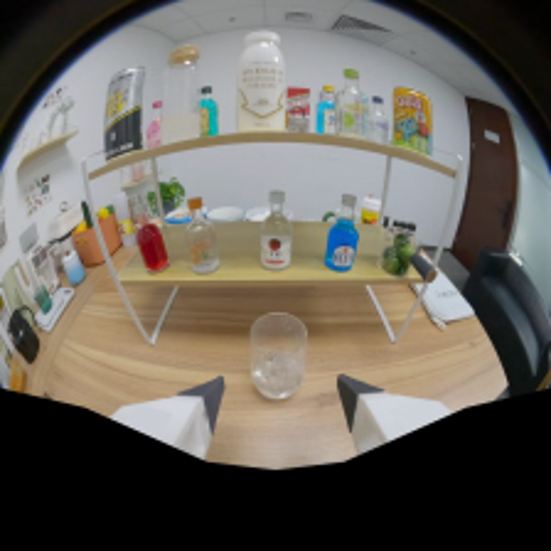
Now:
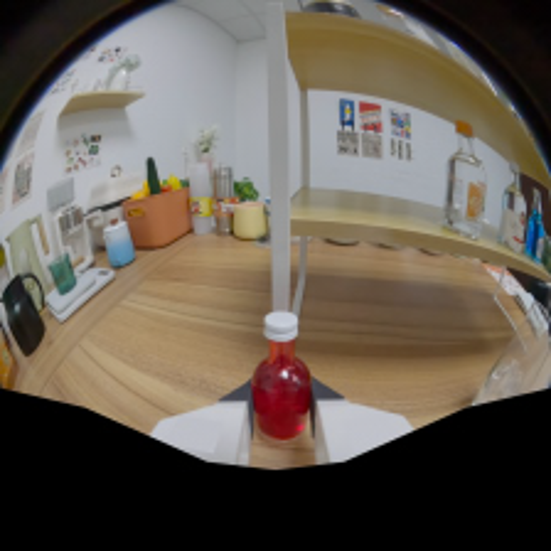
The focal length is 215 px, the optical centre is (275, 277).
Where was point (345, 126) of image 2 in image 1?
hidden
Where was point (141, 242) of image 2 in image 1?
[88, 261]
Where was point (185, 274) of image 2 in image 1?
[115, 284]
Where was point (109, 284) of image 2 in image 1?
[72, 299]
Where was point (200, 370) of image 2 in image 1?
[119, 342]
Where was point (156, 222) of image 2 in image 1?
[95, 246]
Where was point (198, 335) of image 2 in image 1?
[119, 324]
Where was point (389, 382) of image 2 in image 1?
[207, 346]
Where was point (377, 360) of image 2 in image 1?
[205, 332]
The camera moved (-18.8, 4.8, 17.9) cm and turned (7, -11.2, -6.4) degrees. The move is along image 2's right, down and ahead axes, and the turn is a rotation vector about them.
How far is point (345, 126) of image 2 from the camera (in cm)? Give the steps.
Same point in image 1: hidden, so can't triangulate
Depth ≈ 144.1 cm
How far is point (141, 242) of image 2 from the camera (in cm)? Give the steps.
Same point in image 1: (88, 261)
Lens distortion: too large to triangulate
Depth ≈ 52.8 cm
